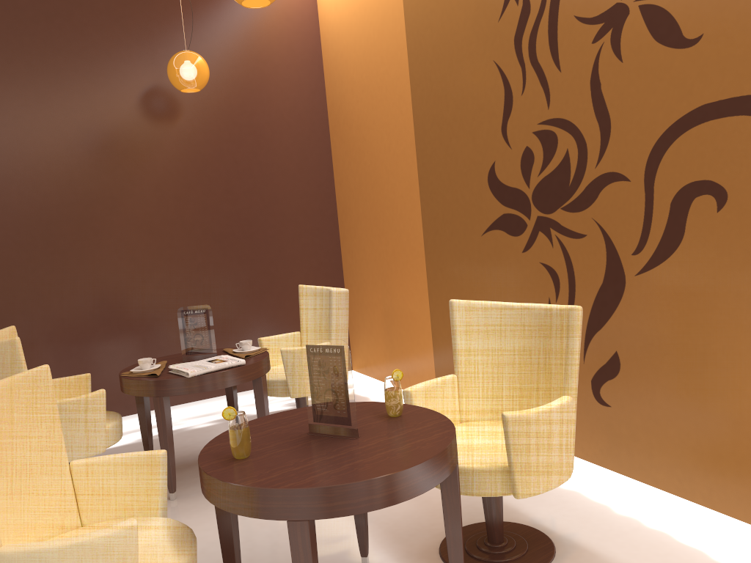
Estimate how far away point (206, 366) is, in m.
3.665
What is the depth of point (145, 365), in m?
3.714
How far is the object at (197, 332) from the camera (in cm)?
395.1
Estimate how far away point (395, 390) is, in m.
2.375
